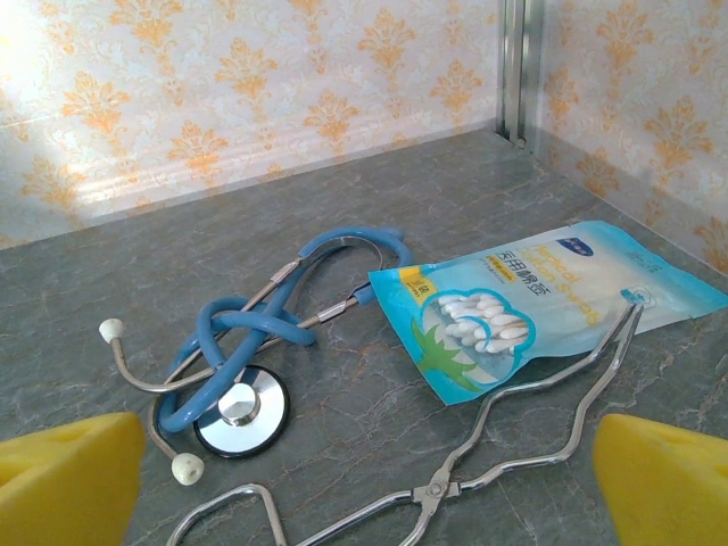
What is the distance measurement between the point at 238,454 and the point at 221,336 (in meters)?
0.071

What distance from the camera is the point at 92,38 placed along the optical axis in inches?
15.11

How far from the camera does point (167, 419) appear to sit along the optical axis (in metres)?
0.207

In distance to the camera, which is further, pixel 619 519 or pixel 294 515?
pixel 294 515

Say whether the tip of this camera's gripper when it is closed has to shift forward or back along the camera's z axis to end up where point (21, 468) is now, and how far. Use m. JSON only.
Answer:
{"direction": "back", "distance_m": 0.023}

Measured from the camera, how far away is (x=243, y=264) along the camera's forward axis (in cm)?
33.5

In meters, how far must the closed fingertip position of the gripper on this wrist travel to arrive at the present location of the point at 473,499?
0.107

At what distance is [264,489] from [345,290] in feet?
0.439

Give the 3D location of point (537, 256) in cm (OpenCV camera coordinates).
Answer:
(10.1, -0.8, 26.4)

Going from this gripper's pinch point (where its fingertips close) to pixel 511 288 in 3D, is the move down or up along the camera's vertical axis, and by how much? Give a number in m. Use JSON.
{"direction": "up", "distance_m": 0.025}

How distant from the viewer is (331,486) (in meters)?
0.187

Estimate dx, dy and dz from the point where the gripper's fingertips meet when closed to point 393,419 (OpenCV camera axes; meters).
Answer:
(0.011, 0.035, 0.115)

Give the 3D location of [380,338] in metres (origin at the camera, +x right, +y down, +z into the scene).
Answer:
(0.007, 0.039, 0.252)

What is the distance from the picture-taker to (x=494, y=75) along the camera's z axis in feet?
1.624

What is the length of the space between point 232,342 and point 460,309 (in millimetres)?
135

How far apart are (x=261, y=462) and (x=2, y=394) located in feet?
0.587

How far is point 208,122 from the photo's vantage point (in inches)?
17.49

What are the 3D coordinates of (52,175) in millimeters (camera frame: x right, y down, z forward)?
(-309, -92, 432)

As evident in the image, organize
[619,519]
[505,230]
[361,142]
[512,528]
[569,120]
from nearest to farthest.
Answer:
[619,519]
[512,528]
[505,230]
[569,120]
[361,142]

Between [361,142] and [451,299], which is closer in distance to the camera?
[451,299]

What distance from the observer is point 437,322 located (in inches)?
8.90

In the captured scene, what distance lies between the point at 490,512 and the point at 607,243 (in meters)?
0.186

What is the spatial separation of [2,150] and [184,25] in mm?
206

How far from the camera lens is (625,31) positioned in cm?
35.1

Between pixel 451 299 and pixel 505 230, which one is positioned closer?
pixel 451 299

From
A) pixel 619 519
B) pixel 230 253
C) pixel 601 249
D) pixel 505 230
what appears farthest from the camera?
pixel 230 253

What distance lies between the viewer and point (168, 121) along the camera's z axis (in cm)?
43.4
